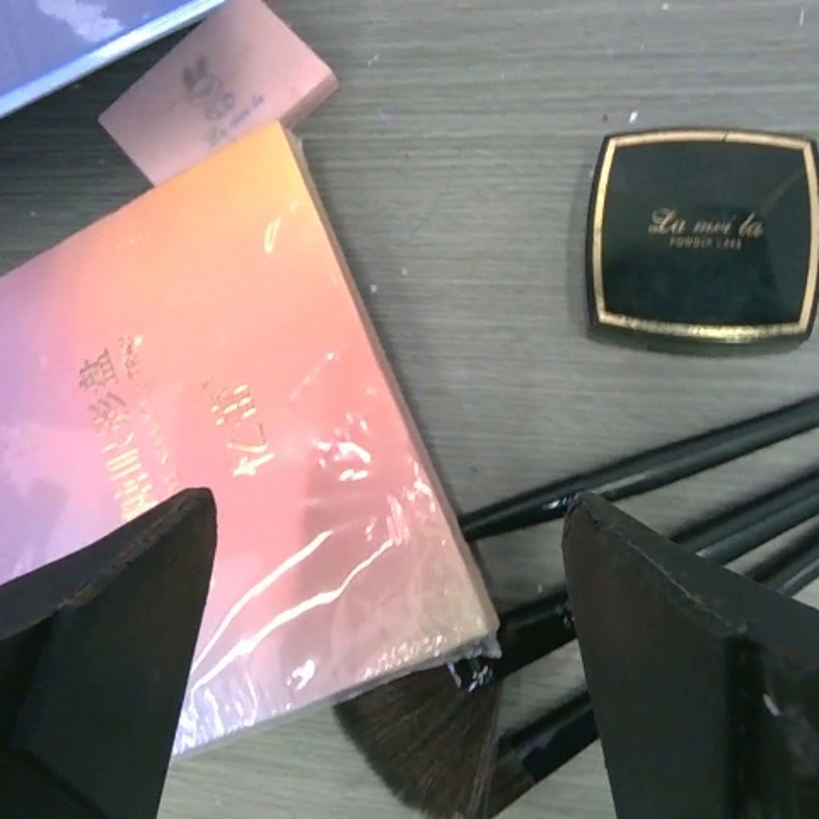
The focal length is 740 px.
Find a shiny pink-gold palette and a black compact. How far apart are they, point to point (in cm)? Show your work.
Shiny pink-gold palette: at (164, 365), depth ≈ 23.4 cm
Black compact: at (707, 212), depth ≈ 21.5 cm
Offset across the image ≈ 17.0 cm
Depth offset = 23.4 − 21.5 = 1.9 cm
Distance = √(offset across the image² + depth offset²) = √(17.0² + 1.9²) = 17.1 cm
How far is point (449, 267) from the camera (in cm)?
24.5
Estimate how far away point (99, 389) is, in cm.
23.9
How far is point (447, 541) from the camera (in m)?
0.203
